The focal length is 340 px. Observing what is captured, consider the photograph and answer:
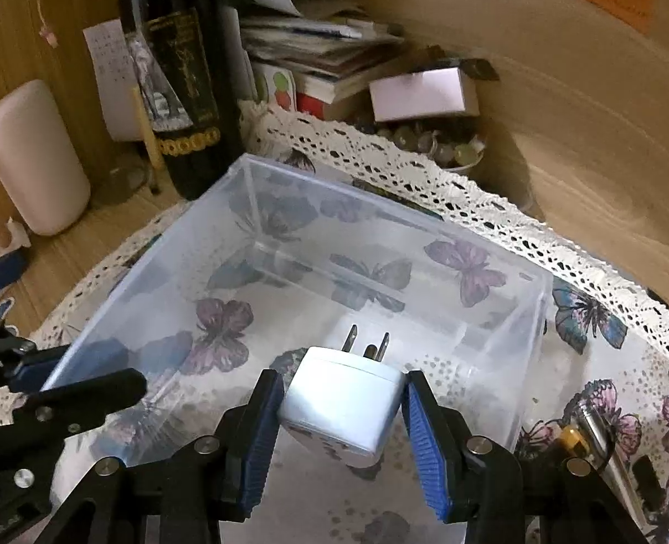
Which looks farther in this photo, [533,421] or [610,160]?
[610,160]

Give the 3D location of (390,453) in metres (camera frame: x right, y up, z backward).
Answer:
(0.028, -0.089, -0.151)

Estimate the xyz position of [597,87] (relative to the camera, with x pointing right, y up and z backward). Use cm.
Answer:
(20.4, 15.0, -18.0)

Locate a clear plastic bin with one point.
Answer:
(250, 174)

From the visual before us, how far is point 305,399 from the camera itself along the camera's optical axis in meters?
0.100

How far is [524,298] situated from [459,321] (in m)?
0.046

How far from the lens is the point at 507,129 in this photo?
0.260 metres

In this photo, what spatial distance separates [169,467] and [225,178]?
0.433ft

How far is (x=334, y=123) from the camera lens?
0.792 feet

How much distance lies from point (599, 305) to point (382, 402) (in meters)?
0.208

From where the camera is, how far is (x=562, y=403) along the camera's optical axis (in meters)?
0.163

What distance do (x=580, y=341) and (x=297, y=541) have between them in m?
0.214

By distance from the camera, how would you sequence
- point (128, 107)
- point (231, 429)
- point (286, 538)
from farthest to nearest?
point (128, 107) → point (286, 538) → point (231, 429)

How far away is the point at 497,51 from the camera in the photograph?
0.712ft

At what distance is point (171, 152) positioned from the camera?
0.239 meters

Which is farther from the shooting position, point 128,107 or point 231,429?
point 128,107

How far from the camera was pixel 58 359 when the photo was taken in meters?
0.104

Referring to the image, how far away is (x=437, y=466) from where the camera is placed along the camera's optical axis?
71 mm

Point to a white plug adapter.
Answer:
(341,402)

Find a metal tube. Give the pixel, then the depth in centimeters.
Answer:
(598,430), 14.1 centimeters

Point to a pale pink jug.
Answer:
(34, 158)
